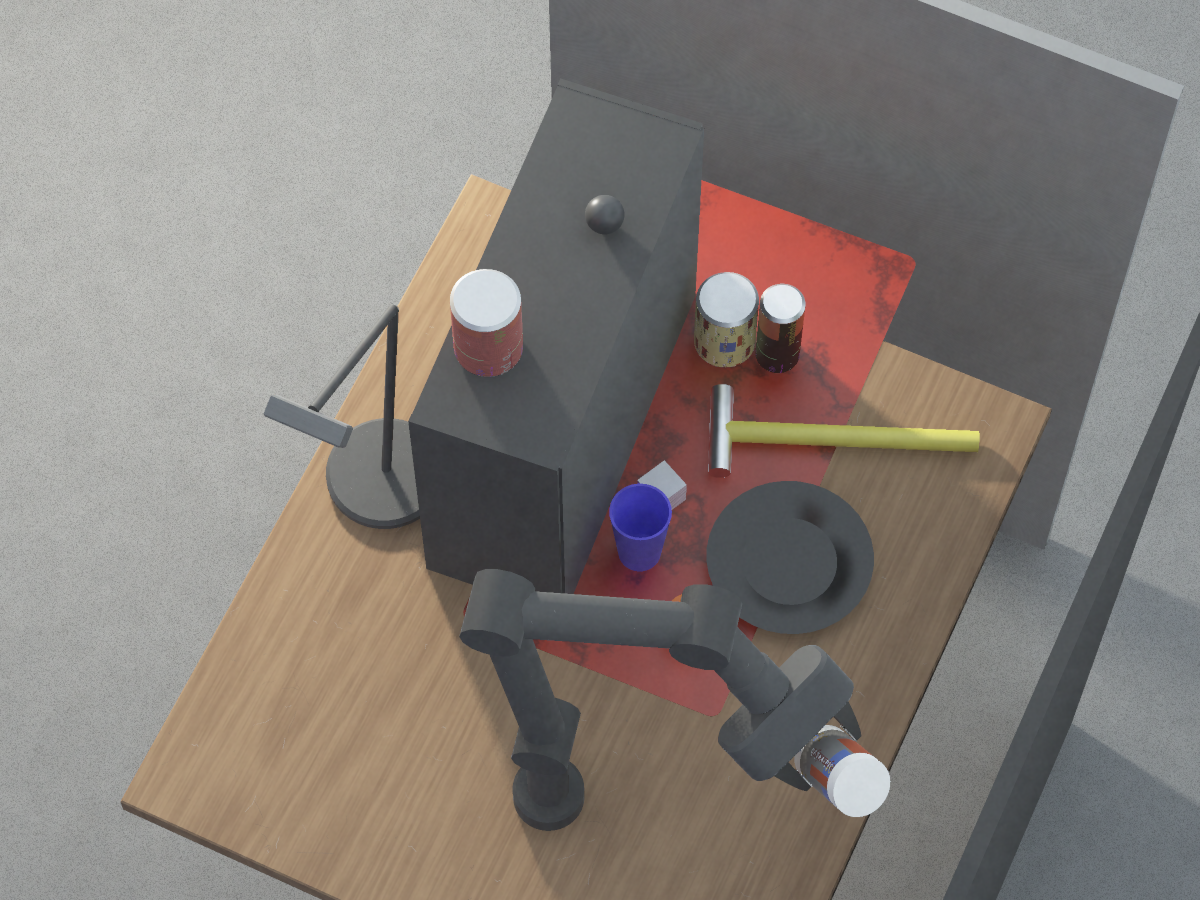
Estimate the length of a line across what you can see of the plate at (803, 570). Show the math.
Physical span ≈ 19.2 cm
Edge pixels: (739, 495), (843, 617)
Span in pixels = √((843 − 739)² + (617 − 495)²) = 160 px
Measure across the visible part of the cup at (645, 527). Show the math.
Physical span ≈ 6.3 cm
Edge pixels: (612, 527), (667, 527)
Span in pixels = 667 − 612 = 55 px
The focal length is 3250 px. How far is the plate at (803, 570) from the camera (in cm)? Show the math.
Depth = focal length × physical span ÷ span in pixels = 3250 × 19.2 ÷ 160 = 390.0 cm
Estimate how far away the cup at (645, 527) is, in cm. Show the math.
Depth = focal length × physical span ÷ span in pixels = 3250 × 6.3 ÷ 55 = 372.3 cm
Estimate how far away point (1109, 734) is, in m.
4.65
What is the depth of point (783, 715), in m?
3.29
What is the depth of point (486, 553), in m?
3.67
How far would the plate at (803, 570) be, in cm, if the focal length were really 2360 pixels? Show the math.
Depth = focal length × physical span ÷ span in pixels = 2360 × 19.2 ÷ 160 = 283.2 cm
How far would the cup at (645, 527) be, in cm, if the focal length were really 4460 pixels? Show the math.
Depth = focal length × physical span ÷ span in pixels = 4460 × 6.3 ÷ 55 = 510.9 cm
